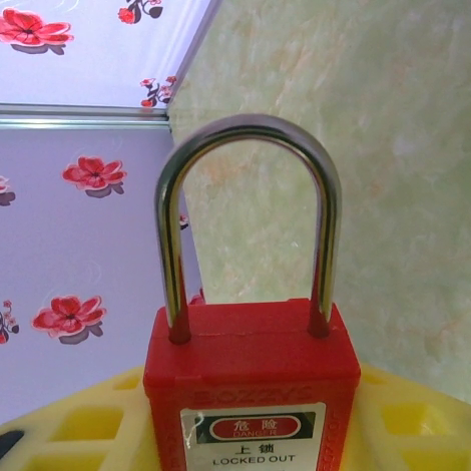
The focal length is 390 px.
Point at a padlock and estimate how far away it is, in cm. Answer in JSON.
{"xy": [251, 390], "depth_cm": 7.2}
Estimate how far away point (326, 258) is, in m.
0.077
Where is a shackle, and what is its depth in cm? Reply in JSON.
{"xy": [277, 130], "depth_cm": 6.7}
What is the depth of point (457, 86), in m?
0.256
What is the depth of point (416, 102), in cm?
28.4
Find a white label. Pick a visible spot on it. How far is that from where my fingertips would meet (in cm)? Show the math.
Where the fingertips would meet: at (250, 384), depth ~ 9.3 cm
White label: at (277, 438), depth ~ 7.9 cm
Forward = object depth - fingertip depth = 7.9 - 9.3 = -1.4 cm
Right of the fingertips ~ 0.5 cm
Down from the fingertips ~ 0.6 cm
Distance = sqrt(forward**2 + right**2 + down**2) = sqrt((-1.4)**2 + 0.5**2 + 0.6**2) = 1.6 cm
